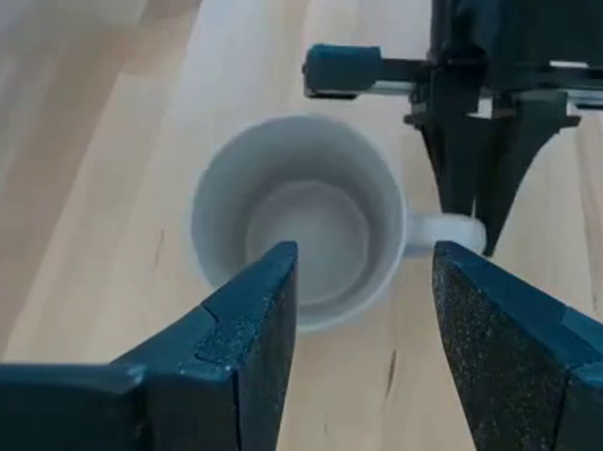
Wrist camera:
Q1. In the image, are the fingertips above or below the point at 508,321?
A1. above

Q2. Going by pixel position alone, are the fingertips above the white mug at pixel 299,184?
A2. no

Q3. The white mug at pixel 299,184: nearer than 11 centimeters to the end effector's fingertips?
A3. no

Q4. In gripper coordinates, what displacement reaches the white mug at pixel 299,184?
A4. 2.0 centimeters to the left; 4.9 centimeters down; 17.2 centimeters forward

